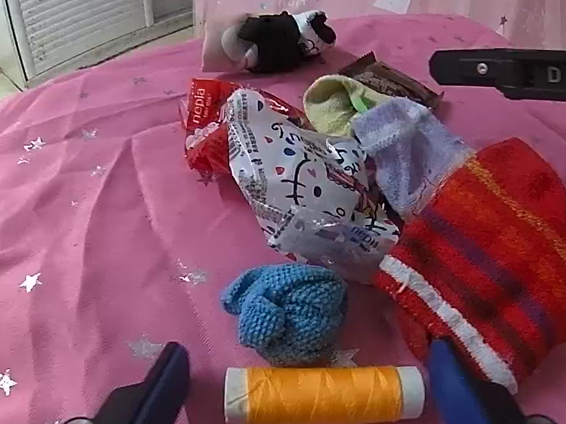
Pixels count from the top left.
The lavender sock at pixel column 408, row 153: which way does the blue knitted ball at pixel column 288, row 313 have to move to get there, right or left? right
Is the blue knitted ball at pixel column 288, row 313 too wide for fingers limited to a 9cm opening? no
For moving the lavender sock at pixel column 408, row 153 to the red striped sock at pixel column 495, row 256, state the direction in the image: up or down. down
Which way, up or down in the image, would the blue knitted ball at pixel column 288, row 313 have to slide to end up at the pale yellow sock at pixel column 331, row 106? up
Which direction, right or left, gets the crumpled white cartoon-printed wrapper at pixel column 311, row 196 over to the red striped sock at pixel column 495, row 256? right
Using the crumpled white cartoon-printed wrapper at pixel column 311, row 196 as the baseline, is the black-and-white sock at pixel column 281, row 39 farther from the camera or closer to it? farther
Destination is the blue knitted ball at pixel column 288, row 313. Moving the pale yellow sock at pixel column 331, row 106 there: closer to the camera or farther from the camera? closer
Which is it in the photo: is the black-and-white sock at pixel column 281, row 39 up or down from the blue knitted ball at pixel column 288, row 313? up
